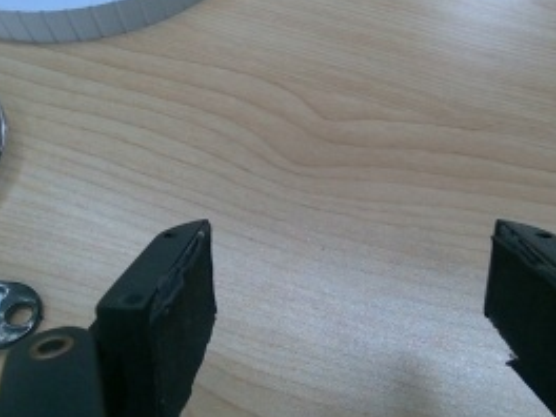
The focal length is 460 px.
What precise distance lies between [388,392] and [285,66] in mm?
137

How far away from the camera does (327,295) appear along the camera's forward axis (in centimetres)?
14.3

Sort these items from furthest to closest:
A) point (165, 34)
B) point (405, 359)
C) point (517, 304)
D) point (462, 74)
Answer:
point (165, 34)
point (462, 74)
point (405, 359)
point (517, 304)

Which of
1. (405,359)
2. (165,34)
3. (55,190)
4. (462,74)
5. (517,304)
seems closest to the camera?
(517,304)

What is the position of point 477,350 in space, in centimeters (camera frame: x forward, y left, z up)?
(13.1, -6.0, -4.3)

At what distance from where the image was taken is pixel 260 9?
220mm

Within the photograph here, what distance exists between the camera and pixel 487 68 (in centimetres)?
19.2

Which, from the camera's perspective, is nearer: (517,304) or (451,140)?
(517,304)

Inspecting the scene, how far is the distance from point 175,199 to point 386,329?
0.09 metres

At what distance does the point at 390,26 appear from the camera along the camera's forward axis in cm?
21.0

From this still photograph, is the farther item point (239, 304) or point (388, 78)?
point (388, 78)

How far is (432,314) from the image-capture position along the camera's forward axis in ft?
0.45

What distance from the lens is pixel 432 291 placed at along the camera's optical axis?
142 millimetres

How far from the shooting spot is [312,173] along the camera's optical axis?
0.17 meters

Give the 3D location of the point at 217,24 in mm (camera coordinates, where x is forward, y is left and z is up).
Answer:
(216, 27, 85)

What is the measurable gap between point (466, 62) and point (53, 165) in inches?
6.81

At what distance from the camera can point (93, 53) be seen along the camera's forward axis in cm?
20.9

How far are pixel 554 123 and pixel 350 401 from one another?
13.5 centimetres

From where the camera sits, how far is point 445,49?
0.655 ft

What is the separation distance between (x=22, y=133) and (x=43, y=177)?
0.03 metres

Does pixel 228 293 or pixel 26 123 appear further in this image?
pixel 26 123

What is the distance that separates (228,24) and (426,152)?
111 millimetres

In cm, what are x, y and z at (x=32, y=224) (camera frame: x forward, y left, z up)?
(16.4, 8.5, -0.6)
